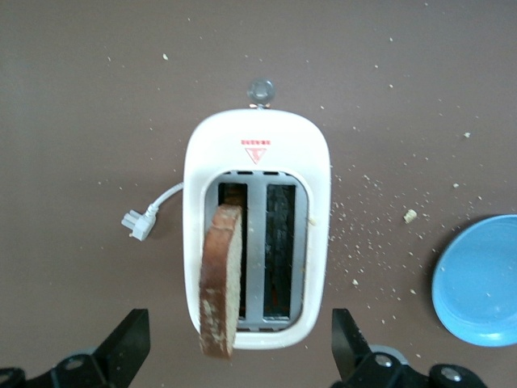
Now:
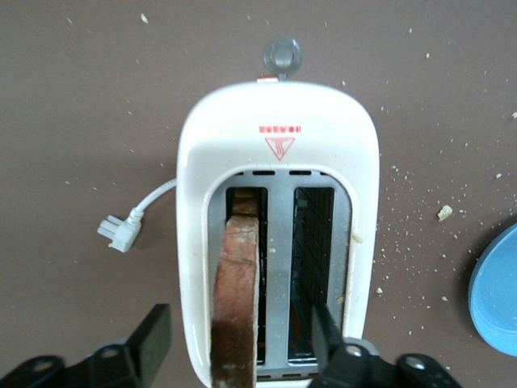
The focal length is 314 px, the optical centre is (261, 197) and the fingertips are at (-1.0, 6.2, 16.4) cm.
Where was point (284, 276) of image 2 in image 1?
[260, 249]
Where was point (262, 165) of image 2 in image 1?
[244, 167]
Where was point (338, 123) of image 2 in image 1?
[297, 138]
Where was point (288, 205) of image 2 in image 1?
[262, 196]
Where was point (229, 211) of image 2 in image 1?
[220, 201]
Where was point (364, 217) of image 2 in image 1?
[318, 206]
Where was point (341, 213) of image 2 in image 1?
[301, 204]
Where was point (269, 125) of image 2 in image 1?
[248, 139]
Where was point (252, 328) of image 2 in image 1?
[226, 267]
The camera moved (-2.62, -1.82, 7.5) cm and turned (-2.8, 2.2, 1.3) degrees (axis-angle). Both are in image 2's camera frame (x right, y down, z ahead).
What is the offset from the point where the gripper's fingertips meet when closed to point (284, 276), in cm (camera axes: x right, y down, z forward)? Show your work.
Same point in image 1: (260, 249)
Lens distortion: small
Corrected for the turn = (260, 249) rotated by (2.8, -2.2, -1.3) degrees = (249, 234)
Shift in y = 234 - 276 = -42 px
Pixels from centre = 234 - 197 = 37 px
Depth = (focal length * move down - pixels from centre * move ahead) / shift = (314 * (-1.82) - 37 * 7.5) / (-42) = (-571.48 - 277.5) / (-42) = -848.98 / (-42) = 20.2 cm
Right of the camera = (x - centre x) * depth / focal length = (284 - 261) * 20.2 / 314 = 1.5 cm
Down from the camera = (y - centre y) * depth / focal length = (276 - 197) * 20.2 / 314 = 5.1 cm
From the fingertips = (right, down, depth) - fingertips = (1.5, 5.1, 20.2) - (-1.0, 6.2, 16.4) = (2.5, -1.1, 3.8) cm
Is that point where the fingertips would close? no
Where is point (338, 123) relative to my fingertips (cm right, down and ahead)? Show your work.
Same point in image 1: (297, 138)
Lens distortion: small
Corrected for the turn = (297, 138) rotated by (2.8, -2.2, -1.3) degrees = (284, 122)
Shift in x = 284 - 338 = -54 px
Pixels from centre = 284 - 261 = 23 px
Depth = (focal length * move right - pixels from centre * move ahead) / shift = (314 * (-2.62) - 23 * 7.5) / (-54) = (-822.68 - 172.5) / (-54) = -995.18 / (-54) = 18.4 cm
Right of the camera = (x - centre x) * depth / focal length = (338 - 261) * 18.4 / 314 = 4.5 cm
Down from the camera = (y - centre y) * depth / focal length = (123 - 197) * 18.4 / 314 = -4.3 cm
From the fingertips = (right, down, depth) - fingertips = (4.5, -4.3, 18.4) - (-1.0, 6.2, 16.4) = (5.5, -10.5, 2.0) cm
Is that point where the fingertips would close? no
